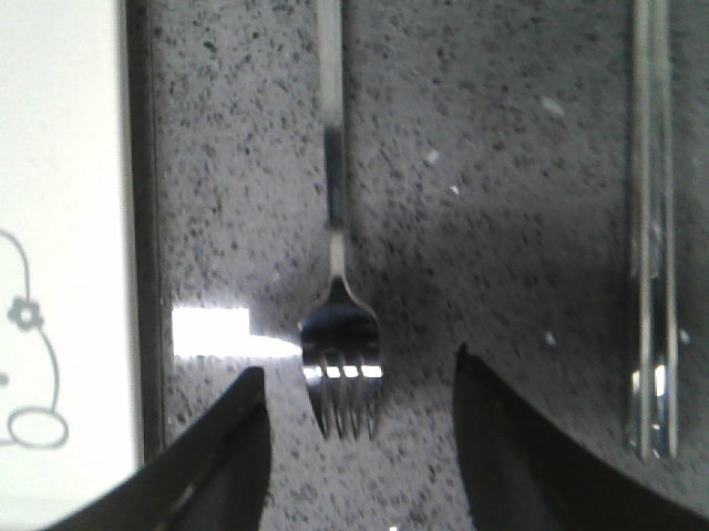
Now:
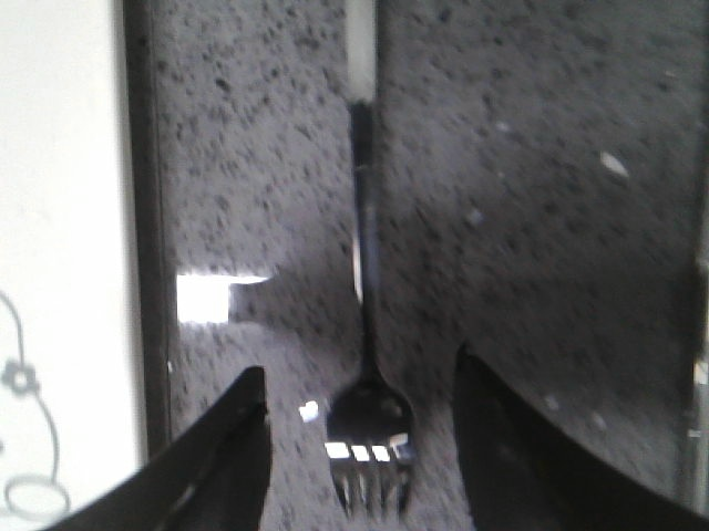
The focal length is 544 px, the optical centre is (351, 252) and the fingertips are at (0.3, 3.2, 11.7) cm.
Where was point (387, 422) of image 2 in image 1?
[356, 334]
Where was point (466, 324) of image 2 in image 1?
[427, 254]
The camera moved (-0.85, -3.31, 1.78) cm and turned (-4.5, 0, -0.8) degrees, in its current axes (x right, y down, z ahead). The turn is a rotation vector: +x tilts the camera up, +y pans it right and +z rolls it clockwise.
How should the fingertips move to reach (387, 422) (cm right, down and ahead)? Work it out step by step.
Match in image 1: (356, 334)
Lens distortion: small
With the camera's turn undone = (356, 334) rotated by (4.5, 0, 0.8) degrees = (355, 291)
Parallax in y = 291 − 422 = -131 px
Pixels from centre = 291 − 252 = 39 px
Depth = (focal length × move down − pixels from centre × move ahead) / parallax = (544 × (-3.31) − 39 × 1.78) / (-131) = (-1800.64 − 69.42) / (-131) = -1870.06 / (-131) = 14.3 cm
Right of the camera = (x − centre x) × depth / focal length = (387 − 351) × 14.3 / 544 = 0.9 cm
Down from the camera = (y − centre y) × depth / focal length = (422 − 252) × 14.3 / 544 = 4.5 cm
From the fingertips = (right, down, depth) − fingertips = (0.9, 4.5, 14.3) − (0.3, 3.2, 11.7) = (0.6, 1.3, 2.6) cm
Is that point where the fingertips would close? no
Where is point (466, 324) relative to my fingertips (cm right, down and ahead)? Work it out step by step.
Match in image 1: (427, 254)
Lens distortion: small
With the camera's turn undone = (427, 254) rotated by (4.5, 0, 0.8) degrees = (427, 212)
Parallax in y = 212 − 324 = -112 px
Pixels from centre = 212 − 252 = -40 px
Depth = (focal length × move down − pixels from centre × move ahead) / parallax = (544 × (-3.31) − (-40) × 1.78) / (-112) = (-1800.64 − (-71.2)) / (-112) = -1729.44 / (-112) = 15.4 cm
Right of the camera = (x − centre x) × depth / focal length = (466 − 351) × 15.4 / 544 = 3.3 cm
Down from the camera = (y − centre y) × depth / focal length = (324 − 252) × 15.4 / 544 = 2.0 cm
From the fingertips = (right, down, depth) − fingertips = (3.3, 2.0, 15.4) − (0.3, 3.2, 11.7) = (3.0, -1.2, 3.7) cm
Is that point where the fingertips would close? no
